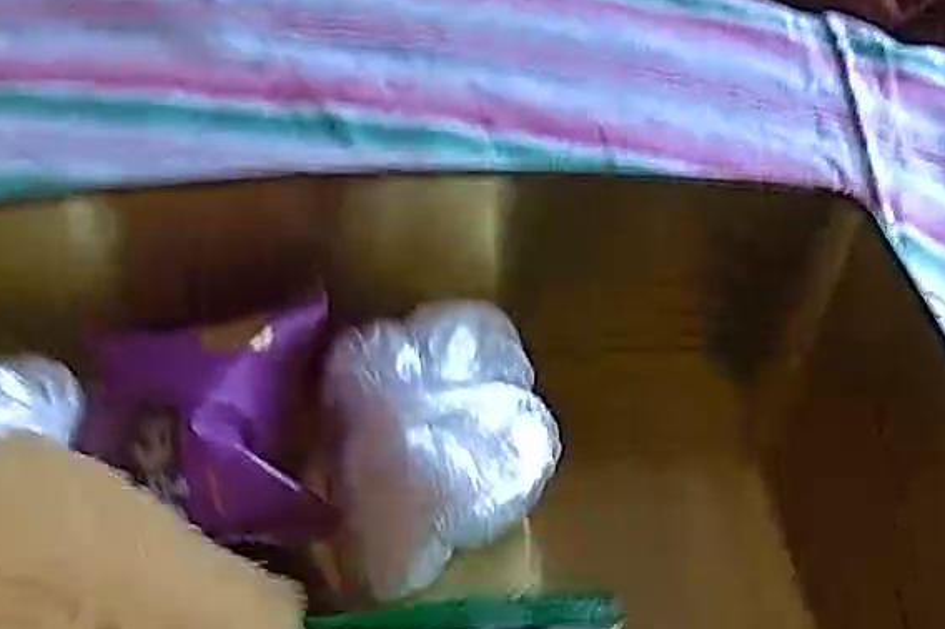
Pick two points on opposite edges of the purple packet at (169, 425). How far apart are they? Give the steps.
Physical span ≈ 4.6 cm
Edges: (78, 429), (307, 420)
Span in pixels = √((307 - 78)² + (429 - 420)²) = 229 px
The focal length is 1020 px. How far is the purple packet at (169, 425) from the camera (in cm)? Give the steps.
Depth = focal length × physical span / span in pixels = 1020 × 4.6 / 229 = 20.5 cm
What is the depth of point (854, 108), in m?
0.330
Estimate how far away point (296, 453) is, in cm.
19.6
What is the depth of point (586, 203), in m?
0.209
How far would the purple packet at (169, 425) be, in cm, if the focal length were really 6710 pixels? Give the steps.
Depth = focal length × physical span / span in pixels = 6710 × 4.6 / 229 = 134.8 cm
